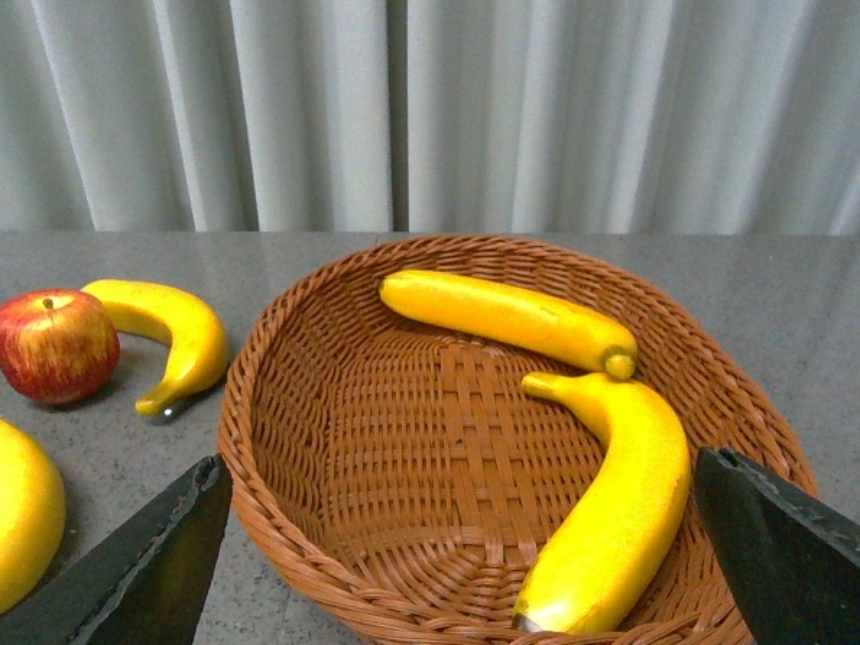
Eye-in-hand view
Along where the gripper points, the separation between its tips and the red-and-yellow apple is 22.0 cm.
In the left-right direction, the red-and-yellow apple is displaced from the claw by 21.6 cm to the left.
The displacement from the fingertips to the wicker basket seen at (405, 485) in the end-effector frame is 0.5 cm to the left, 14.5 cm down and 14.3 cm forward.
